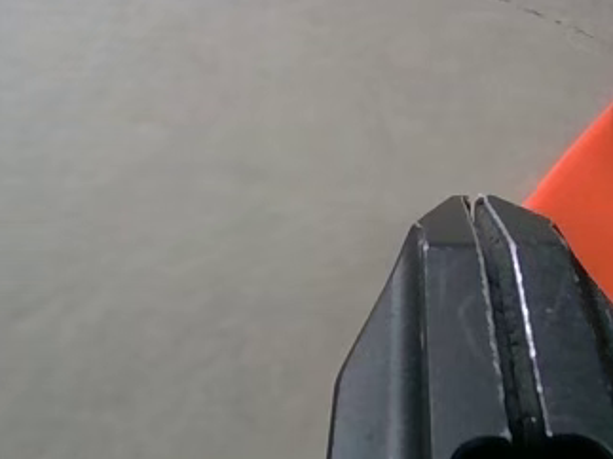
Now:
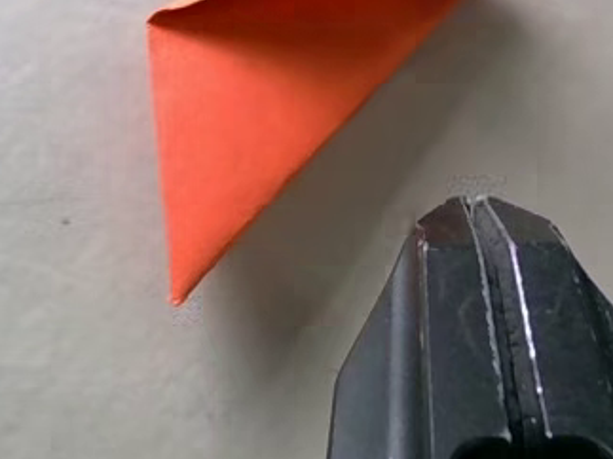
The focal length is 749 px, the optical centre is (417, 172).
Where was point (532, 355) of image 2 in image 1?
on the gripper
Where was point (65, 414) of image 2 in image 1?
out of view
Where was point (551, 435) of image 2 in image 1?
on the gripper
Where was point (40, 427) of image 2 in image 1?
out of view
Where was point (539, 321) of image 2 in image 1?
on the gripper
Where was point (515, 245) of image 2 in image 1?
on the gripper
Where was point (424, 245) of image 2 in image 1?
on the gripper
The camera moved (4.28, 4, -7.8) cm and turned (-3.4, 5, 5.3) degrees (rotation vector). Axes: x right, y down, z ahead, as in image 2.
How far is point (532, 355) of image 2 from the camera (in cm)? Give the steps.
In image 1: it moves with the camera, so can't triangulate
Depth by eye ≈ 6.4 cm
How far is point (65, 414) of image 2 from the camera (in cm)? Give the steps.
In image 1: out of view, so can't triangulate
Depth by eye ≈ 13.2 cm
